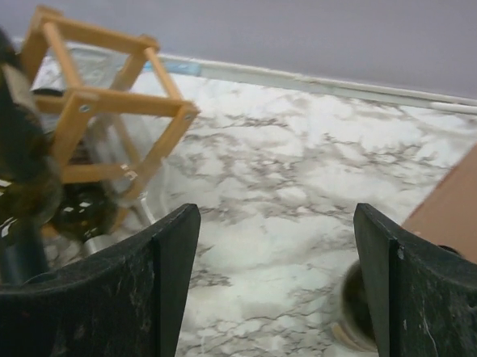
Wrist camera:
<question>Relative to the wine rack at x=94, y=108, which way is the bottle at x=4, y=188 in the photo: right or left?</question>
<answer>Left.</answer>
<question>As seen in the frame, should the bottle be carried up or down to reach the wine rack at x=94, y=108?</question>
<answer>Up.</answer>
